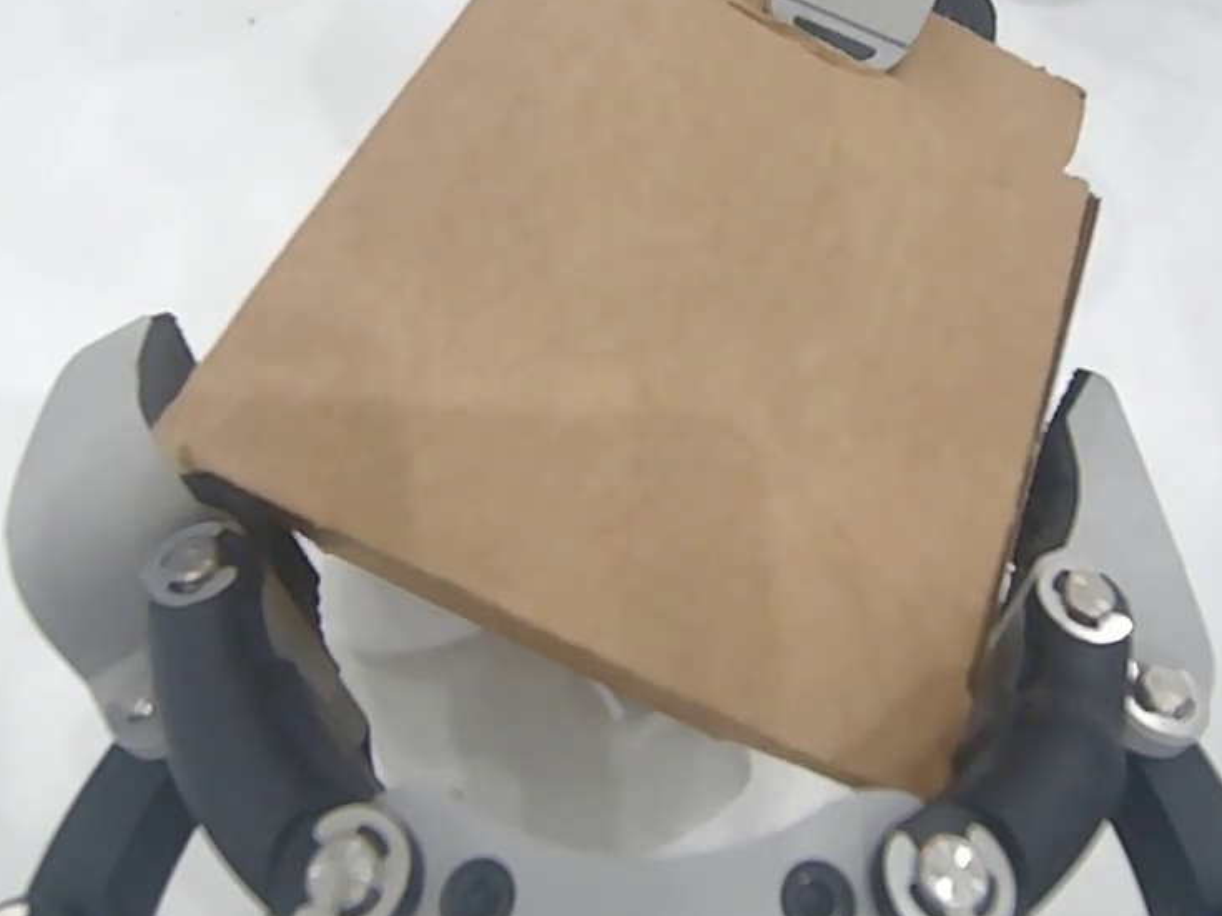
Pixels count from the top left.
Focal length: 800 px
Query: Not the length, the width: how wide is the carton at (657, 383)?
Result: Close to 9.7 cm.
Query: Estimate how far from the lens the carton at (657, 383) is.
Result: Looks like 9.9 cm.
